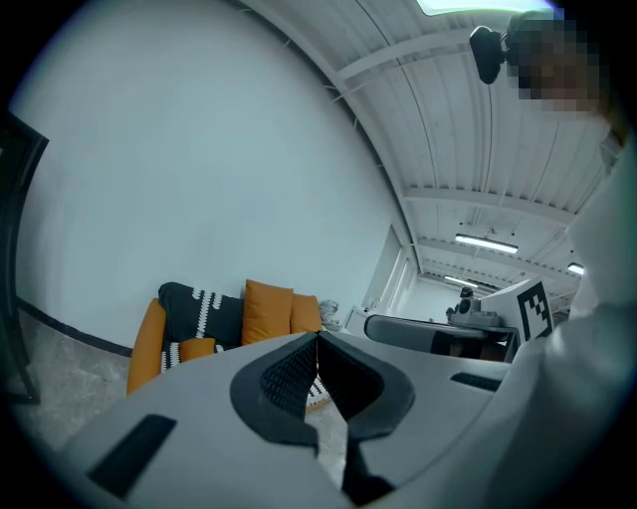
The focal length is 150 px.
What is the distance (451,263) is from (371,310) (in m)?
3.502

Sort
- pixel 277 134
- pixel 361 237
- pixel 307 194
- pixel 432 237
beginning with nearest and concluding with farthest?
pixel 277 134
pixel 307 194
pixel 361 237
pixel 432 237

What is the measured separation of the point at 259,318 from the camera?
0.821 meters

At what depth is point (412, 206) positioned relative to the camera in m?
2.399

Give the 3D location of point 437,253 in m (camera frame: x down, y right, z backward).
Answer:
(-0.040, 3.211, -3.461)

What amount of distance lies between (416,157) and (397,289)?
3104 millimetres

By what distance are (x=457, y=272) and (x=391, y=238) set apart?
2923mm

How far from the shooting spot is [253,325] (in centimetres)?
80.1

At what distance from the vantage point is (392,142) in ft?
4.849

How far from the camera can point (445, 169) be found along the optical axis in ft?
4.671

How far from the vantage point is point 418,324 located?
98 mm

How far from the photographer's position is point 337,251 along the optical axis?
154.0 centimetres

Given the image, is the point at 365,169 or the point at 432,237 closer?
the point at 365,169

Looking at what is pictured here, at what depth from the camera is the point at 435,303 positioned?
3931 mm

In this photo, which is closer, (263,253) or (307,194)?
(263,253)

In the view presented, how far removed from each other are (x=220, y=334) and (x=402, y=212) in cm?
317.2

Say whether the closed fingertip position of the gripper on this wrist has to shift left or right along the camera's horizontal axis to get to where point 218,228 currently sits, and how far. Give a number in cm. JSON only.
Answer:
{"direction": "left", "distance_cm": 59.2}

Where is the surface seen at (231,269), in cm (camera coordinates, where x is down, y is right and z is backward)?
(9.8, -55.2, -87.3)

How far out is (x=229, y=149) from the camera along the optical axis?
706 mm

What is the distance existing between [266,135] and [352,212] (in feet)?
3.624

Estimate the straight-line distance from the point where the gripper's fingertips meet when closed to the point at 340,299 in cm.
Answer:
173.2

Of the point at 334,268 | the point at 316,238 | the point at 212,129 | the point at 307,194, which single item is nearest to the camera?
the point at 212,129

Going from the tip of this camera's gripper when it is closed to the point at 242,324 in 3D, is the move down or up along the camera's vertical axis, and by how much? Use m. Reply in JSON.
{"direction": "down", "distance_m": 0.401}

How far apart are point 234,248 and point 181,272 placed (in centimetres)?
34.3

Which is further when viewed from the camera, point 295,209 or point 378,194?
point 378,194

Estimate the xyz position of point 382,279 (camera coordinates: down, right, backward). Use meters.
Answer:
(0.502, 1.259, -2.810)

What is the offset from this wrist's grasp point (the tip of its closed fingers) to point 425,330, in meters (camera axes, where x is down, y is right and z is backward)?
(0.004, 0.072, 0.018)
